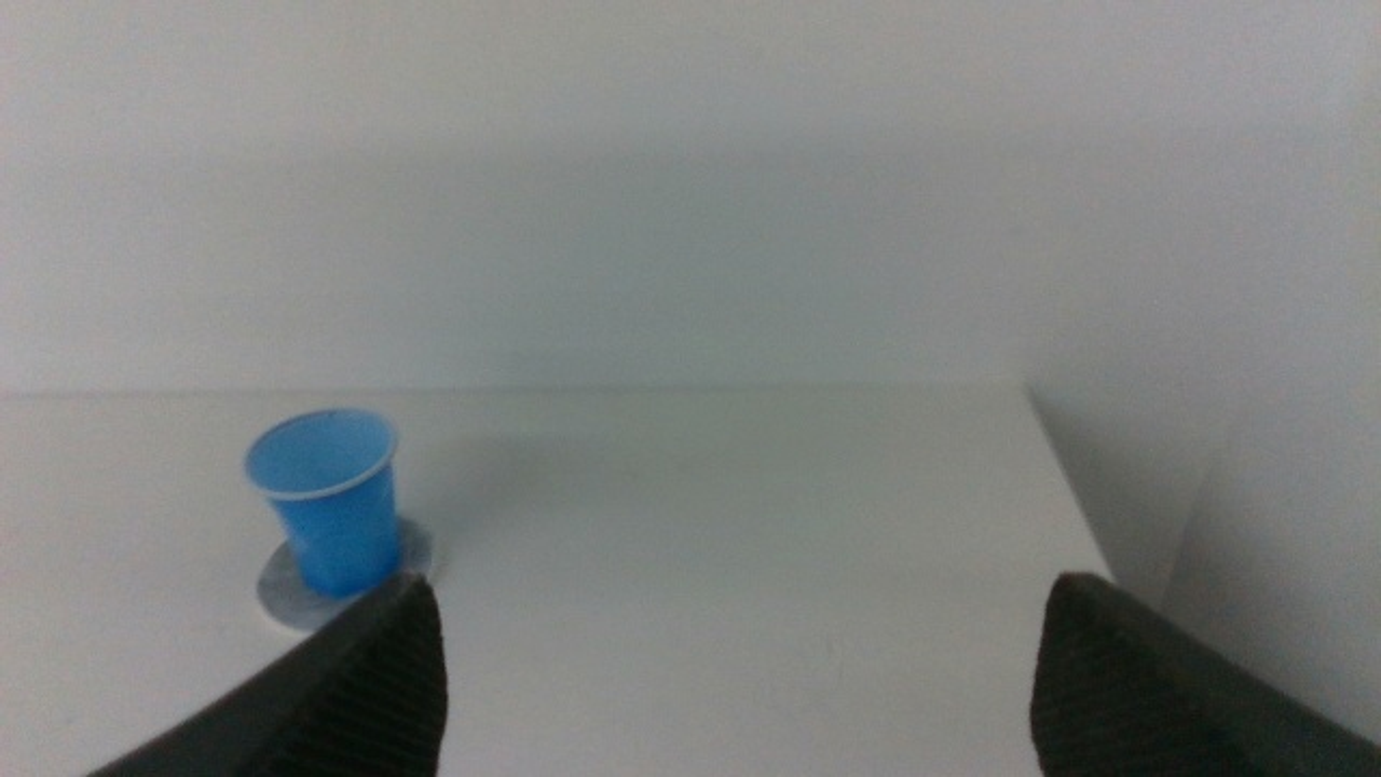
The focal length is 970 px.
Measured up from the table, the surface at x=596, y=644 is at 0.0cm.
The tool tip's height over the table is 26.8cm.
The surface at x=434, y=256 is 10.6cm above the table.
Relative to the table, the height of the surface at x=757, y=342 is 3.7cm.
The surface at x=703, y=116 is 19.1cm above the table.
